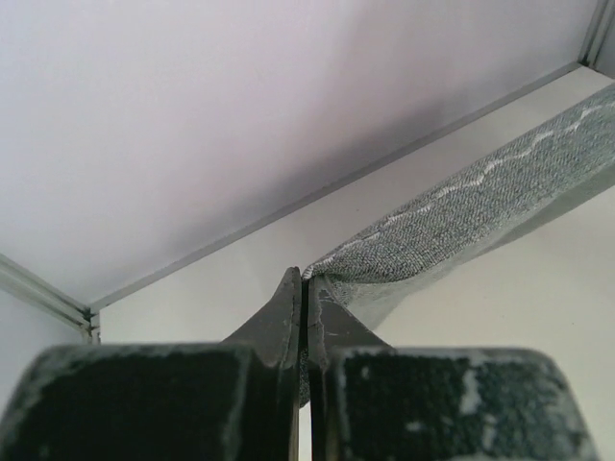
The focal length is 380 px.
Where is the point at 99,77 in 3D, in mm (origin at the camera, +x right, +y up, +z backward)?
(-265, 194, -465)

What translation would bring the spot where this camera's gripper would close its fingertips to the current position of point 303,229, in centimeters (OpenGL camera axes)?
(-1.1, 2.3, -55.4)

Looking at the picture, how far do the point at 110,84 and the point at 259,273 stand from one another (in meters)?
0.364

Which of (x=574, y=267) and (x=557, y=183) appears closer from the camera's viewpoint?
(x=557, y=183)

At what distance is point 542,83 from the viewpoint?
0.789 meters

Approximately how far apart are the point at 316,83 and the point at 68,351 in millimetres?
609

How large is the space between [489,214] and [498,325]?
44.2 centimetres

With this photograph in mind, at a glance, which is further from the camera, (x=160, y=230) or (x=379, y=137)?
(x=379, y=137)

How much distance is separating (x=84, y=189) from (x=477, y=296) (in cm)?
60.6

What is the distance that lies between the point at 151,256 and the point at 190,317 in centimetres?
14.4

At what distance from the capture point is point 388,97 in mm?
666

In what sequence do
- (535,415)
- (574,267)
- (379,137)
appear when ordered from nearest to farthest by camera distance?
(535,415)
(574,267)
(379,137)

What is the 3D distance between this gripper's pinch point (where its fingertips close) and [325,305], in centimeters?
4.8

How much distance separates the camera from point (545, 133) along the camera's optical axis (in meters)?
0.143

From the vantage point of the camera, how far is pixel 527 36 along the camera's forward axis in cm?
69.7

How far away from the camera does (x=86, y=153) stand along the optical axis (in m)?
0.522

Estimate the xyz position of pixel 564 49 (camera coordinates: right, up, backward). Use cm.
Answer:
(52.2, 37.3, -75.9)

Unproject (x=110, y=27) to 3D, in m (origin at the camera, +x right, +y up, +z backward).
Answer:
(-0.235, 0.241, -0.436)

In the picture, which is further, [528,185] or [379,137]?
[379,137]

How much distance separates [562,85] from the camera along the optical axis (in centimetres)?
77.9

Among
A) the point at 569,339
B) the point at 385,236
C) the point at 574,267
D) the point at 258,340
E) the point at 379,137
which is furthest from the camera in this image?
the point at 379,137

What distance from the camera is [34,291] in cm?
62.6

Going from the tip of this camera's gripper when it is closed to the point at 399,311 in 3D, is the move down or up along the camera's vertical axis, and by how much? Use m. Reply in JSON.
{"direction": "down", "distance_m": 0.102}

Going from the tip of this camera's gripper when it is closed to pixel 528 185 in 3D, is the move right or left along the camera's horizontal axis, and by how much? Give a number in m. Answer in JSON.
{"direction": "right", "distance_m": 0.086}

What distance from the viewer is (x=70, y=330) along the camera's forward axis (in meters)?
0.697

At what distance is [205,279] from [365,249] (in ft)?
1.942

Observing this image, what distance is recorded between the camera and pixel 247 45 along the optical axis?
51.0cm
